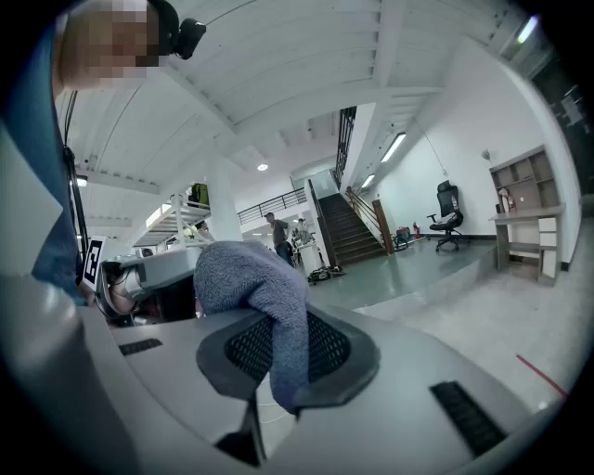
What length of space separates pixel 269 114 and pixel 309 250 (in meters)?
2.600

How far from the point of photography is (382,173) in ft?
14.040

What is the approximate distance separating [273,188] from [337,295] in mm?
7089

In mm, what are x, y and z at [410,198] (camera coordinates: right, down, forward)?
(3252, -1009, 3240)

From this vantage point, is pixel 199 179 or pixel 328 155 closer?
pixel 199 179

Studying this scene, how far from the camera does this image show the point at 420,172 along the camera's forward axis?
8.091 ft

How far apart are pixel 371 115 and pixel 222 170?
2390 millimetres

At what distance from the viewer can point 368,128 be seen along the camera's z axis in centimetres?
192.1

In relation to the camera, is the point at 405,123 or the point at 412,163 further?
the point at 412,163

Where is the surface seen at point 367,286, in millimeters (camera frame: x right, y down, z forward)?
(1028, 752, 1815)

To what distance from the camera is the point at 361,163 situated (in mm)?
3346

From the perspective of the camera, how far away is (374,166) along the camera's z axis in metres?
4.111

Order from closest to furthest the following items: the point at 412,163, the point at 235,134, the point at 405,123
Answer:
the point at 235,134 < the point at 405,123 < the point at 412,163

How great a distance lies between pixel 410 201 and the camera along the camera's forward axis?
3.296 m

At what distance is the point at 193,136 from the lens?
4.739 feet

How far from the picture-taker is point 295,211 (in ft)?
24.091

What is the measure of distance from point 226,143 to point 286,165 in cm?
635.0
